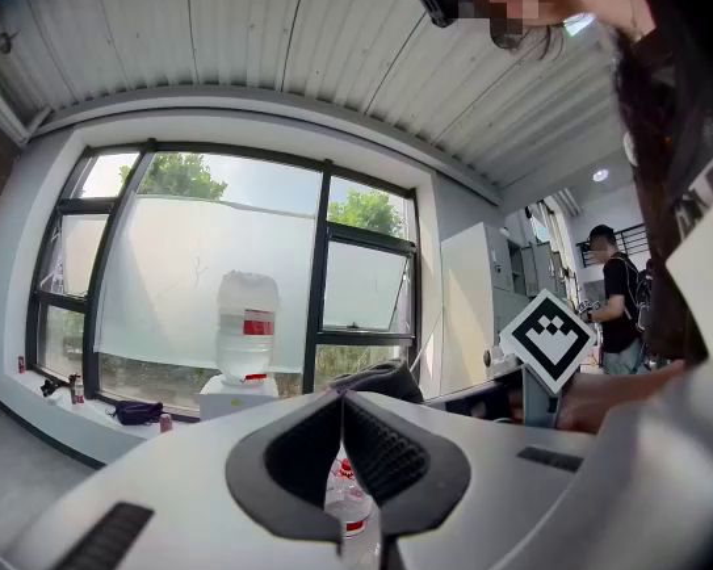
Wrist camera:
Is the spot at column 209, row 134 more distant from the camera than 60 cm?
yes

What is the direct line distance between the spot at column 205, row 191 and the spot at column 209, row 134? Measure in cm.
roughly 53.0 cm

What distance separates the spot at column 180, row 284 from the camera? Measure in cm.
roughly 109.6 cm

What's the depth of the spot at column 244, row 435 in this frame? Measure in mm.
roughly 56 mm

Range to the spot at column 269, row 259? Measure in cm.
roughly 138.2 cm

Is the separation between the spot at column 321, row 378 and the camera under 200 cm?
yes

